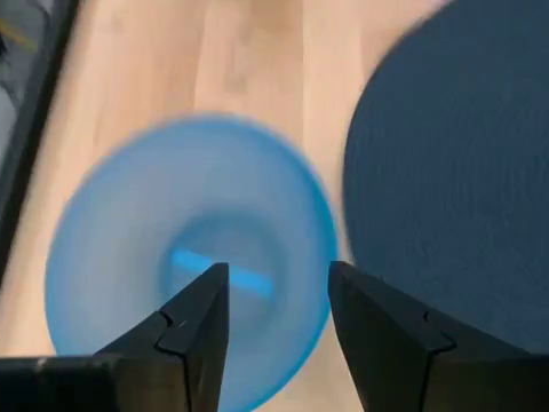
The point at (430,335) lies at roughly 6.6 cm from the camera.
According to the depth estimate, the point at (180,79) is 33.6 cm from the camera.
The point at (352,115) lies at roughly 28.3 cm from the camera.
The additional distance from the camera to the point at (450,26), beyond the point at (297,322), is 5.4 cm.
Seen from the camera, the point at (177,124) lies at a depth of 22.8 cm.
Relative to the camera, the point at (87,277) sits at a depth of 22.9 cm.
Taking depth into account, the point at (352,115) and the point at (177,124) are 13.2 cm apart.
